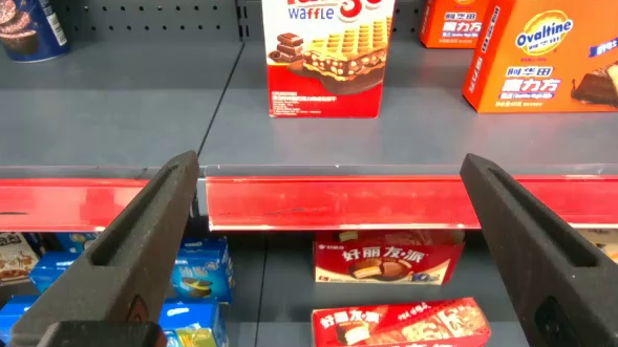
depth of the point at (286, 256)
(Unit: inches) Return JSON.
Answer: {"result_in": 26.3}
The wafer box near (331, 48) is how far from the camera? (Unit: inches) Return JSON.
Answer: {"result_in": 10.8}
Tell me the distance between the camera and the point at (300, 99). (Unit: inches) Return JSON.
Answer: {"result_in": 12.0}
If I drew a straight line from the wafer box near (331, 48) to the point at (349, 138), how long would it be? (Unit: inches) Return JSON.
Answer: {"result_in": 2.9}
